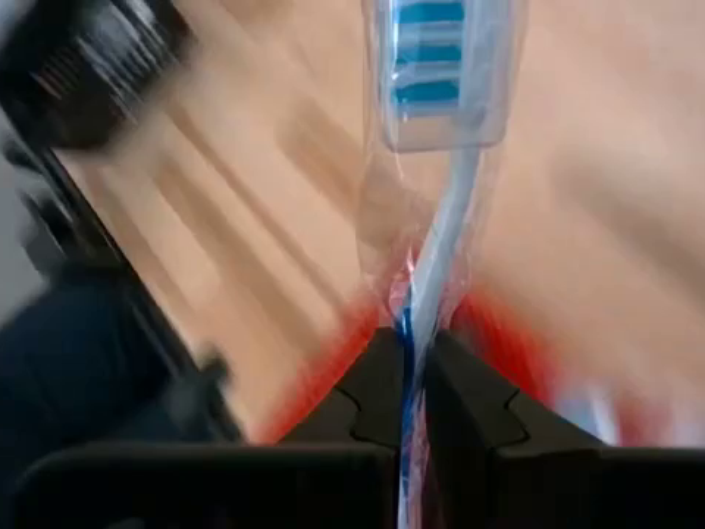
1. Please compare point 218,80 and point 134,365 and say which is nearer to the camera.
Point 218,80.
2. Who's closer to the camera, point 663,47 or point 178,257?
Point 663,47.
3. Determine whether point 63,62 is positioned farther from the camera than point 602,275. (Y/N)
Y.
4. Camera-to-point 268,428 range, in centimetres? Round it.
Approximately 29 centimetres.
5. Let me check the distance from point 268,428 to point 663,47. Report lengths in centimetres. Round it.
Approximately 30 centimetres.
